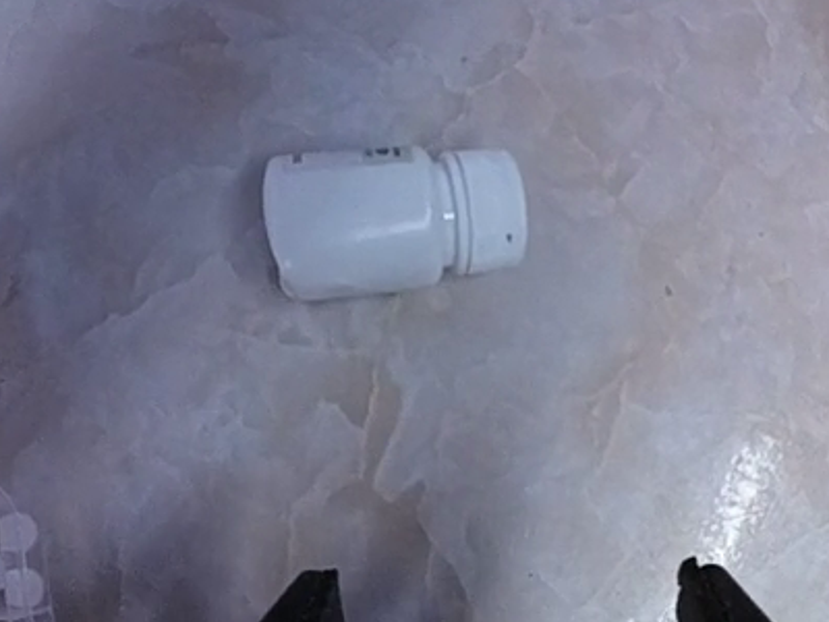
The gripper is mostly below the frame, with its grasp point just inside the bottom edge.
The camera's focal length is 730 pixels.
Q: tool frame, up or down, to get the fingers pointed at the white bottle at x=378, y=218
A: Up
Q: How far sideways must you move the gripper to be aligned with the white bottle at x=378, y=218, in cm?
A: Left: 2.6 cm
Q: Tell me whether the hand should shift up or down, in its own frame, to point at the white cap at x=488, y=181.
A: Up
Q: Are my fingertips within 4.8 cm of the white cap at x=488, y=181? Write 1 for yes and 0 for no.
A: 0
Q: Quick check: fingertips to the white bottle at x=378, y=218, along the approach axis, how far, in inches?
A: 2.8 in
